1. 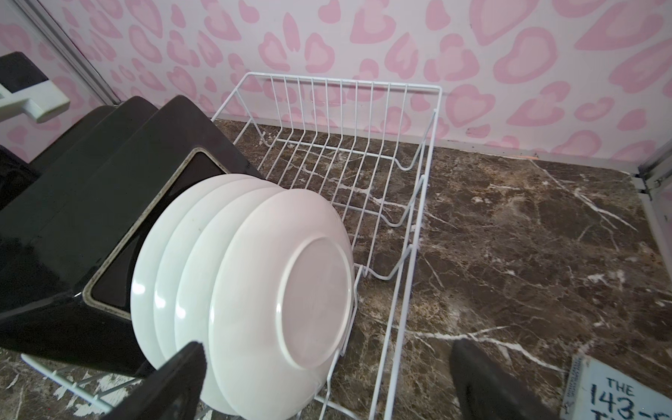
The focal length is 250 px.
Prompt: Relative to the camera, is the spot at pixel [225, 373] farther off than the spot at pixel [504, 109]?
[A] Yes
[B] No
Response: B

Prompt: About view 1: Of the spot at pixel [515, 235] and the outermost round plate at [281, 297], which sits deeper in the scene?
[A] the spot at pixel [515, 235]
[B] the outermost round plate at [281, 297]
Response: A

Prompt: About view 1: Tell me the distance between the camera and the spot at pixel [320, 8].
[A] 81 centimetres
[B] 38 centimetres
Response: B

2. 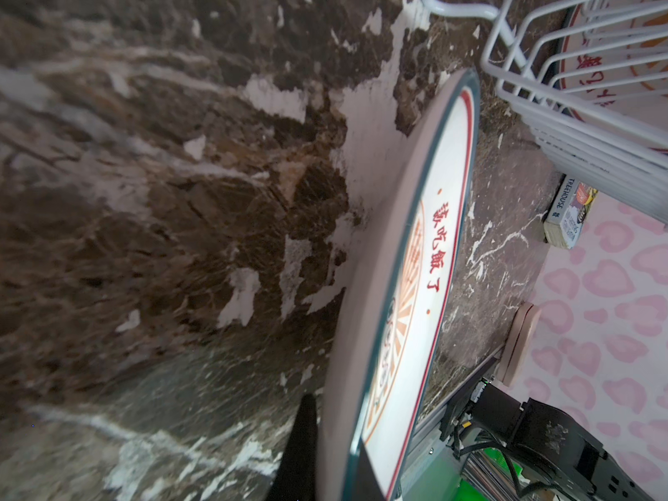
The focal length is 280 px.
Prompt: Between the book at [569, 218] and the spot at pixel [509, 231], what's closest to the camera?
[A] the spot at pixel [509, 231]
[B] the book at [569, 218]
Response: A

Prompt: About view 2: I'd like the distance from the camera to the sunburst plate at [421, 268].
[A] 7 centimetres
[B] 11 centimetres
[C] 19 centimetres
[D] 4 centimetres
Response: C

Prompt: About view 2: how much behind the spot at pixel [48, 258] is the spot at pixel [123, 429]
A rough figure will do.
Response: 3 centimetres

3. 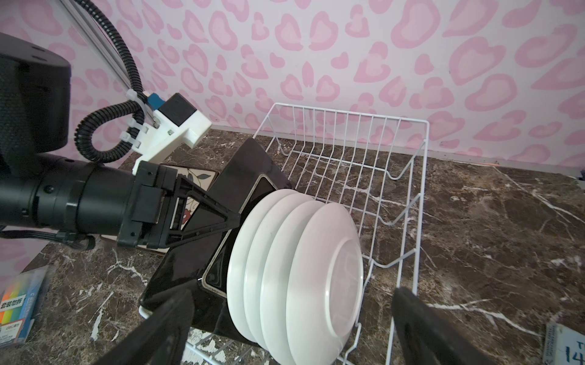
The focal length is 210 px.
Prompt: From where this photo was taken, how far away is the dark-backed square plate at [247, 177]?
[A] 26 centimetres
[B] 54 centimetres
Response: A

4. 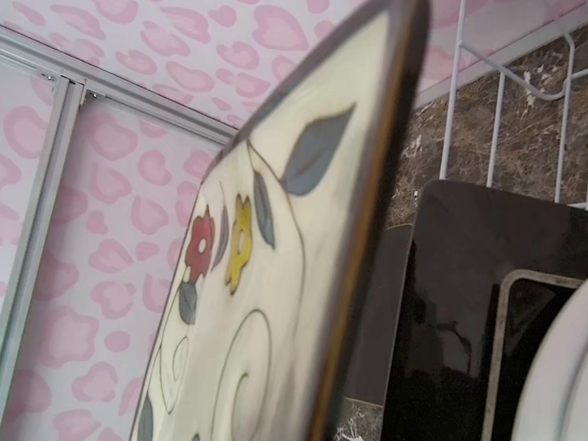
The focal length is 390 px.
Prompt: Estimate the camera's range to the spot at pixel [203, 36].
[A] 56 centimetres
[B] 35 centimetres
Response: A

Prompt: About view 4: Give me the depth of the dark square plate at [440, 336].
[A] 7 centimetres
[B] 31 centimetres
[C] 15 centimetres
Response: C

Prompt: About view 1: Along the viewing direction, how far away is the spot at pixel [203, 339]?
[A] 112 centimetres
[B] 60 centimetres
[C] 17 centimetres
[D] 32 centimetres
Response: C

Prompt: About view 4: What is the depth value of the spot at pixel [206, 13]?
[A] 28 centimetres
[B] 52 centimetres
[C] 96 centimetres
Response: B

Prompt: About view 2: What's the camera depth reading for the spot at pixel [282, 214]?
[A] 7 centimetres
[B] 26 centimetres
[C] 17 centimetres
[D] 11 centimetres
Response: D

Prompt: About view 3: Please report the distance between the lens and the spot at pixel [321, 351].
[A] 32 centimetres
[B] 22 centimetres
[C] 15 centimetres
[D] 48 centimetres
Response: B

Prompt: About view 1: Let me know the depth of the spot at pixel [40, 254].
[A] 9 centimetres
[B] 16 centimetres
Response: B

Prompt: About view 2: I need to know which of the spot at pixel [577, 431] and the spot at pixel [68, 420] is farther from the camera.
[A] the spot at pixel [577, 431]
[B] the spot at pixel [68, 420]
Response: A

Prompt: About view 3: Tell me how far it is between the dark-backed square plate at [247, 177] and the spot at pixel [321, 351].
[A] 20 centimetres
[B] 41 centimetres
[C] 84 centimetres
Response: A

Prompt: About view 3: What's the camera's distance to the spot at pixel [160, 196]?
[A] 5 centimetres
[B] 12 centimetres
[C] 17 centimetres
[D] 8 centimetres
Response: C

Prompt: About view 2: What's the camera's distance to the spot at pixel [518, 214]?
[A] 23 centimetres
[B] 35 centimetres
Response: B

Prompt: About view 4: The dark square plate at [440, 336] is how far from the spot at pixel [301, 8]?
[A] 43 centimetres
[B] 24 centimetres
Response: A

